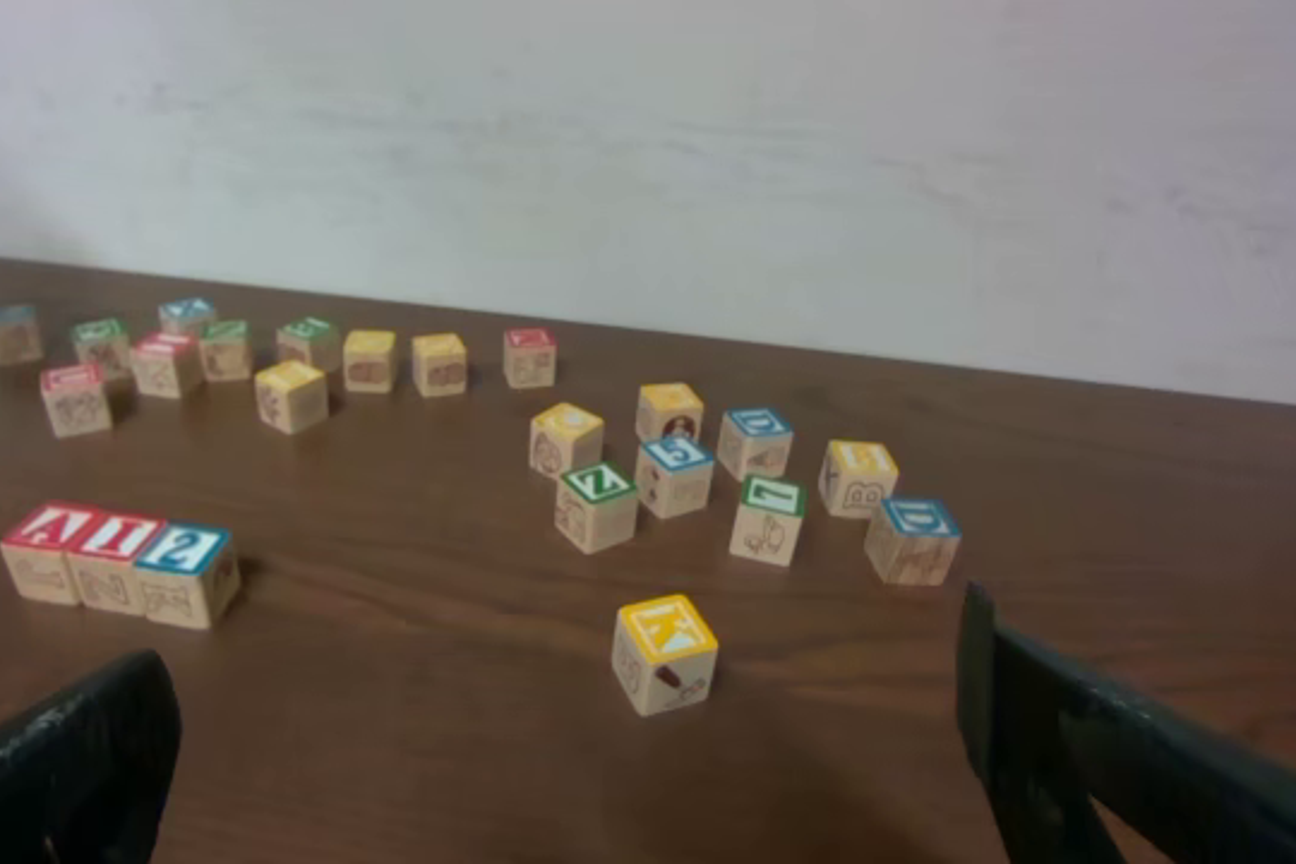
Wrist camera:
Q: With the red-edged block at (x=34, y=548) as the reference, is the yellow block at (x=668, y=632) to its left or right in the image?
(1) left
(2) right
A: 2
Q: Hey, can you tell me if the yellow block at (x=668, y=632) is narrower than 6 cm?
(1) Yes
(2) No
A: 1
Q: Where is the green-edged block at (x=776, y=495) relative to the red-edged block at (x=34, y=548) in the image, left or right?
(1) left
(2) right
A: 2
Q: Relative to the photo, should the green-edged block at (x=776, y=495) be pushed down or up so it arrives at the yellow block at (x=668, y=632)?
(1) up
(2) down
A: 2
